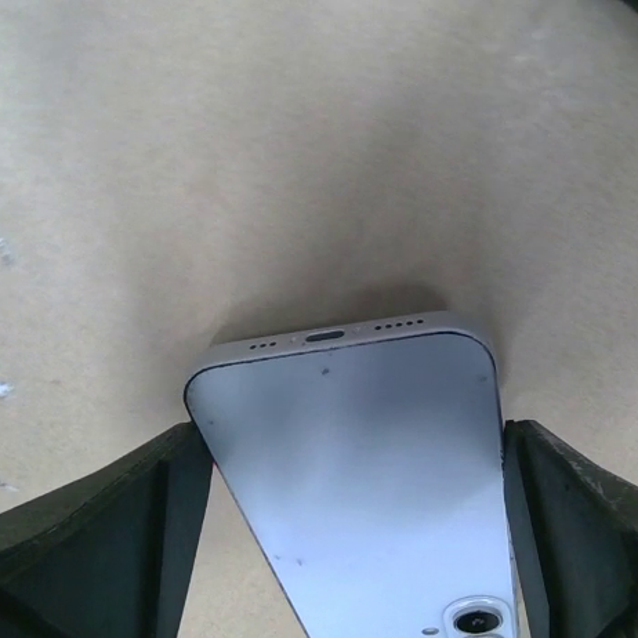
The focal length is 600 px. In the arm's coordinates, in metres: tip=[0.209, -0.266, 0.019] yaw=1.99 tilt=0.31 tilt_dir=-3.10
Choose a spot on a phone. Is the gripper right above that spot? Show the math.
Phone: pixel (363, 481)
Going straight down, the gripper lands at: (360, 434)
Error right in the picture ≈ 0.000 m
Error up in the picture ≈ -0.010 m
Picture right, in the arm's axes = (cos(yaw), sin(yaw)) = (cos(1.99), sin(1.99)) = (-0.407, 0.913)
Picture up, in the arm's axes = (-sin(yaw), cos(yaw)) = (-0.913, -0.407)
Move = error right · picture right + error up · picture up = 0.000 · (-0.407, 0.913) + (-0.010) · (-0.913, -0.407) = (0.009, 0.004) m
Goal = tip + move = (0.209, -0.266) + (0.009, 0.004) = (0.218, -0.262) m
Length of the move = √(0.009² + 0.004²) = 0.010 m
Lined up (within 0.02 m)? 0.010 < 0.02, so yes
